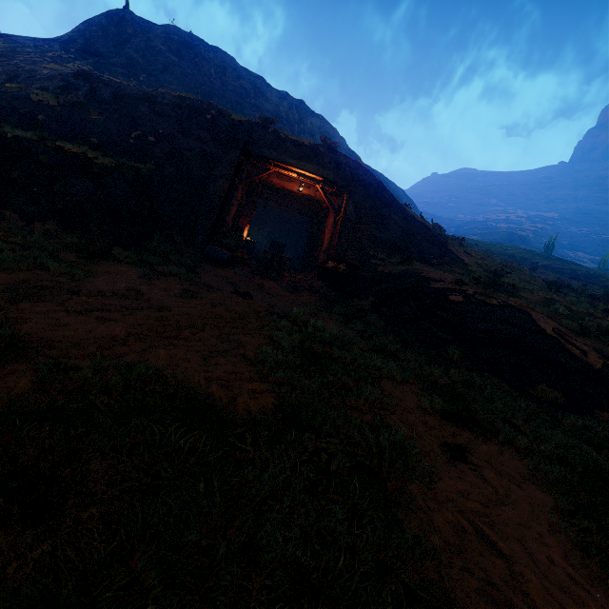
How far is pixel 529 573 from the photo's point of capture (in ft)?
6.76

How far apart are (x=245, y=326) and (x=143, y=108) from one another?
17094 mm

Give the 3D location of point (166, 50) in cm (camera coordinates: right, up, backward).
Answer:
(-1532, 2826, -3394)

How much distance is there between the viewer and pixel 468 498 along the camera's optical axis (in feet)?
9.16

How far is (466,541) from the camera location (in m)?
2.27

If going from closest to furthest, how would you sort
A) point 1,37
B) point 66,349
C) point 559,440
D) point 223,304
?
point 66,349, point 559,440, point 223,304, point 1,37

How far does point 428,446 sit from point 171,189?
13827mm

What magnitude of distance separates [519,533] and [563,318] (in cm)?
1169

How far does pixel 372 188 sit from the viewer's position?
17.3m

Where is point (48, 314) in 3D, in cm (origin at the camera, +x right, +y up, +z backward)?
(-328, -13, -389)

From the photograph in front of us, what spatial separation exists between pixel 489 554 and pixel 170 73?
142 ft

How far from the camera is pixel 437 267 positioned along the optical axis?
14992 millimetres

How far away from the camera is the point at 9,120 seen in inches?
488

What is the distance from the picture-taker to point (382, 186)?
1772cm

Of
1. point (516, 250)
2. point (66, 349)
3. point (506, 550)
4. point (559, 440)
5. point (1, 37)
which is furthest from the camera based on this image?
point (516, 250)

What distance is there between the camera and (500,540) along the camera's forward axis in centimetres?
231

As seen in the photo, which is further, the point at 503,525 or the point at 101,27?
the point at 101,27

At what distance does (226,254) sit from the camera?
11805mm

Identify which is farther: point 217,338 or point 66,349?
point 217,338

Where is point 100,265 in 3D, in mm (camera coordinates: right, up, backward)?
(-4684, 884, -6988)

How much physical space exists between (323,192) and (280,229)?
635 inches

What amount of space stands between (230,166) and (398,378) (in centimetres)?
1341

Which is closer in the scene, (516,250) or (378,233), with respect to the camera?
(378,233)
